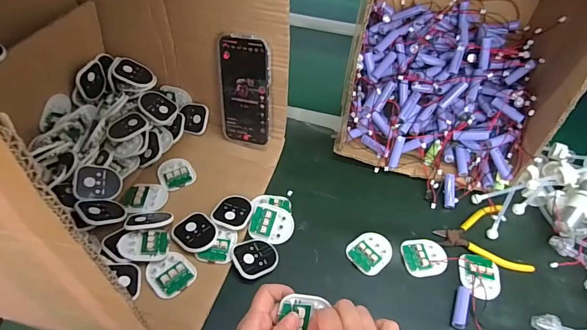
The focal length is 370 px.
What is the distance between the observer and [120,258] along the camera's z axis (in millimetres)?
444

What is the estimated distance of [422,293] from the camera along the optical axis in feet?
1.527

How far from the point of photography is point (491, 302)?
1.513 feet

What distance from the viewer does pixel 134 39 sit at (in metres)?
0.585

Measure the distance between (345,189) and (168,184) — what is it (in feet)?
0.851

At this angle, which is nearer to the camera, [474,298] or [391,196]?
[474,298]

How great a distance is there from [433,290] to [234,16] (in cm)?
44.4

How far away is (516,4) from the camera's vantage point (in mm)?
624

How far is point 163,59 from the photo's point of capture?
1.946 feet

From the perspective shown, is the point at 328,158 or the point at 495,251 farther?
the point at 328,158

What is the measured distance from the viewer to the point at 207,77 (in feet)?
1.927

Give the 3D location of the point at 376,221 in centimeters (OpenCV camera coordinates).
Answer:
(11.8, 7.9, 52.9)

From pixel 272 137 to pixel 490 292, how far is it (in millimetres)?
367

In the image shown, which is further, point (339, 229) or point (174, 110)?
point (174, 110)

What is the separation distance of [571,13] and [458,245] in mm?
356

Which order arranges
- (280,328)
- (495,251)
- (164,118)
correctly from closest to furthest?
1. (280,328)
2. (495,251)
3. (164,118)

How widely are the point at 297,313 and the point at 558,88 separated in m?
0.445

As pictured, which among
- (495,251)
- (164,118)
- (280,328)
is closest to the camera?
(280,328)

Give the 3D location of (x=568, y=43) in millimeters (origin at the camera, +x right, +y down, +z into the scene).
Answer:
(377, -166, 512)

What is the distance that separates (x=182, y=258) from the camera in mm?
460

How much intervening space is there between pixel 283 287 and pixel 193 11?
0.392 m

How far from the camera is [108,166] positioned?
0.526m

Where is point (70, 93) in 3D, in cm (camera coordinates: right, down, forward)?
(-32.5, -10.4, 54.3)
